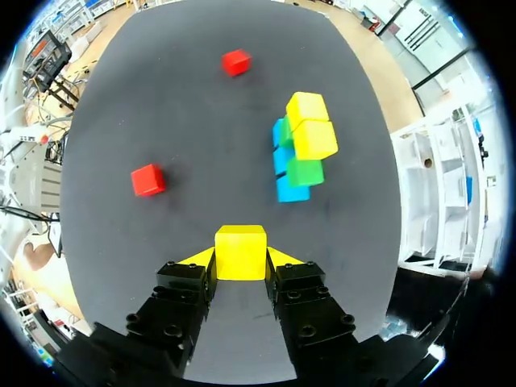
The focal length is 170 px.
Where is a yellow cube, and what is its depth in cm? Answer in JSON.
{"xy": [314, 136], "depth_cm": 13.6}
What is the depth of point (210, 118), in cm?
21.8
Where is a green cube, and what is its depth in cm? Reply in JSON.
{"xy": [303, 172], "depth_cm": 16.2}
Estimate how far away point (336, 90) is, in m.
0.254
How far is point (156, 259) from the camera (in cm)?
18.9
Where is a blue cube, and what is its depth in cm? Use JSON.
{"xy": [289, 193], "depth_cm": 18.8}
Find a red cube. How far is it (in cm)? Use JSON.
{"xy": [147, 179], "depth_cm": 17.1}
